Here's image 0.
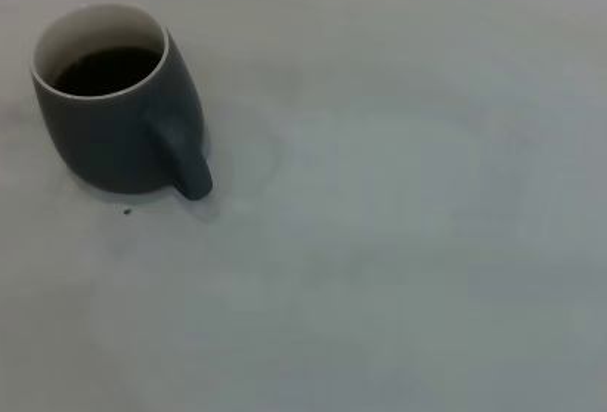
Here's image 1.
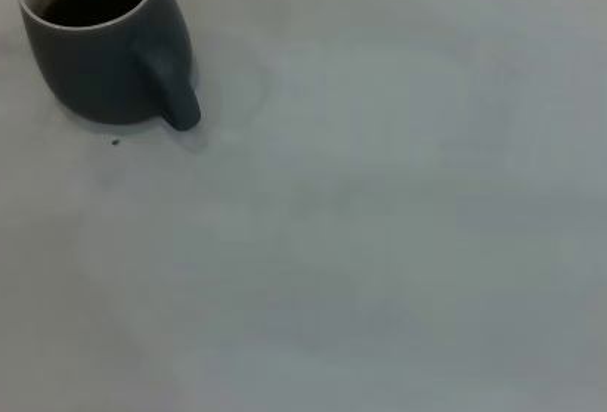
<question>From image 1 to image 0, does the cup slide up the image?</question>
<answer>no</answer>
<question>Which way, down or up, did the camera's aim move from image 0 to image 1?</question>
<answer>down</answer>
